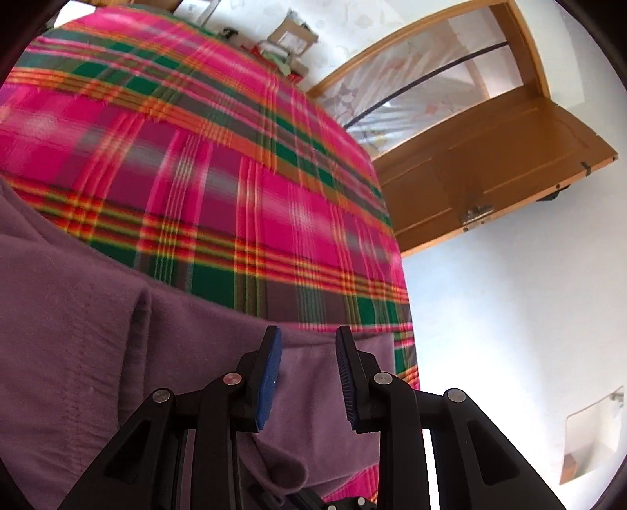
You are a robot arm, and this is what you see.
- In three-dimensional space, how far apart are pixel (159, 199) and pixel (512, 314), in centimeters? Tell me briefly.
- Straight line: 139 cm.
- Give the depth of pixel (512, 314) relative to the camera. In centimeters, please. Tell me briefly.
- 91 cm or so.
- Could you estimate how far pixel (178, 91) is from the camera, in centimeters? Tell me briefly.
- 18 cm.
